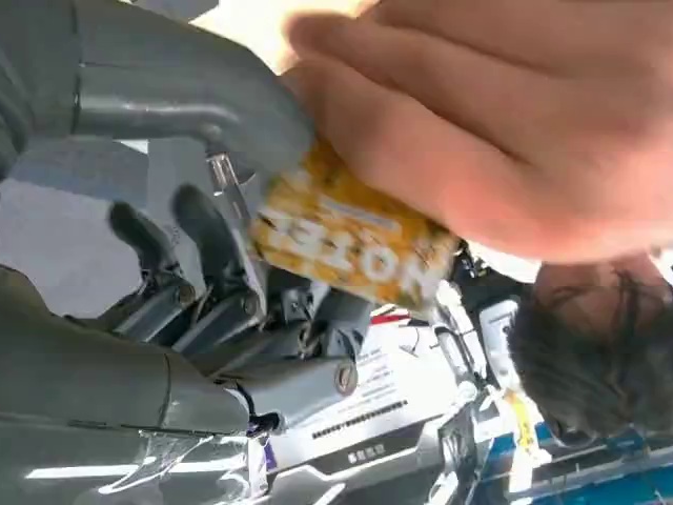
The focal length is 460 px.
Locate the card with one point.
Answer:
(349, 240)

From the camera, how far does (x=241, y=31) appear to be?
491 millimetres

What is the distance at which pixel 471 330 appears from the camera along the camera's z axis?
2.036m

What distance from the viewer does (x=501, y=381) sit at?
6.031 ft

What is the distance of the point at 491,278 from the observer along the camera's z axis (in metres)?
1.910
